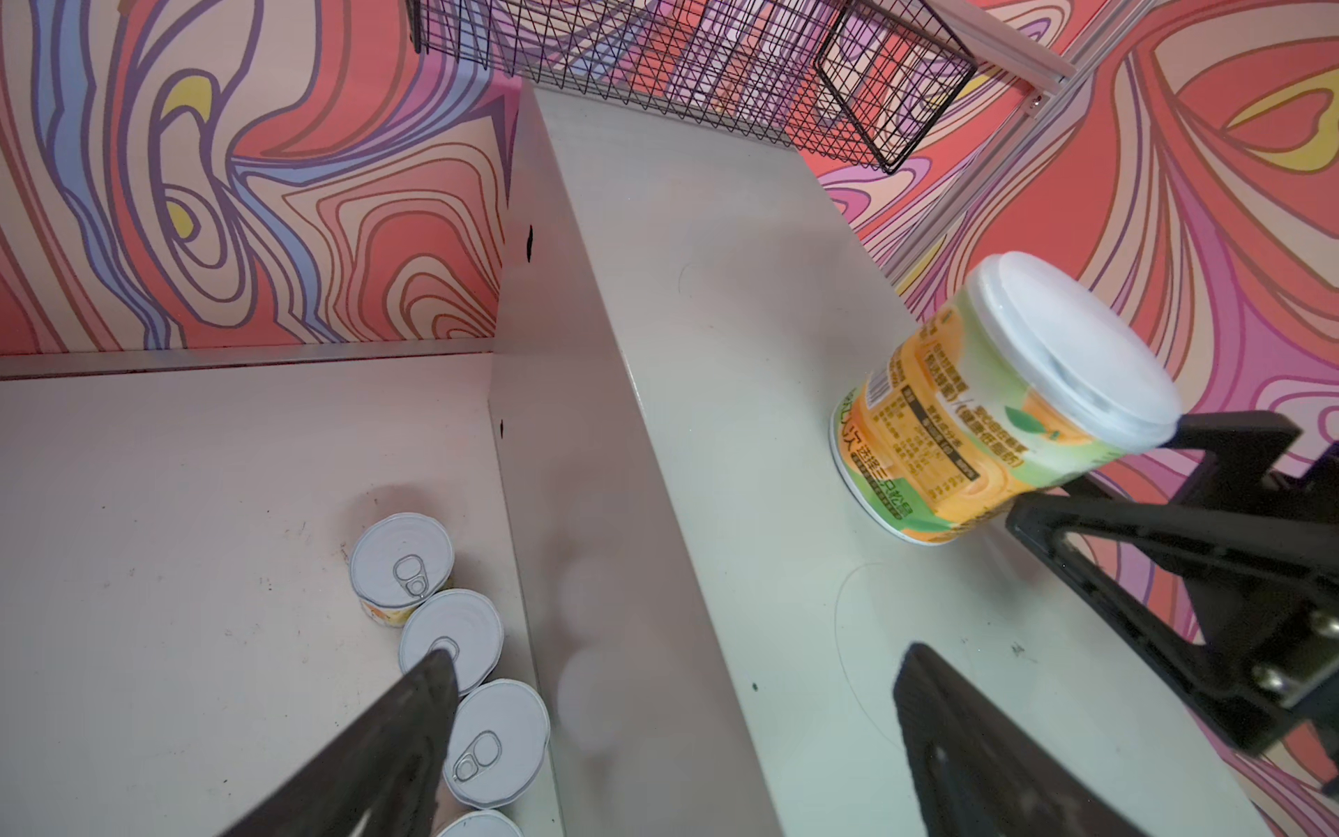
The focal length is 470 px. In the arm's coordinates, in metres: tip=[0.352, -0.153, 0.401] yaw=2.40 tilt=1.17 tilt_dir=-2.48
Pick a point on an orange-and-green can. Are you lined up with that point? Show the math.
Orange-and-green can: pixel (999, 405)
Going straight down, the gripper lands at: (497, 775)
Offset right in the picture ≈ 0.105 m
Offset up in the picture ≈ 0.077 m
Picture right, in the arm's axes = (cos(yaw), sin(yaw)) = (cos(2.40), sin(2.40)) = (-0.737, 0.675)
Picture up, in the arm's axes = (-sin(yaw), cos(yaw)) = (-0.675, -0.737)
Move = offset right × picture right + offset up × picture up = 0.105 × (-0.737, 0.675) + 0.077 × (-0.675, -0.737) = (-0.129, 0.014) m
New position = tip + move = (0.352, -0.153) + (-0.129, 0.014) = (0.223, -0.139) m
Length of the move = √((-0.129)² + 0.014²) = 0.130 m
Lined up (within 0.02 m)? 0.130 ≥ 0.02, so no
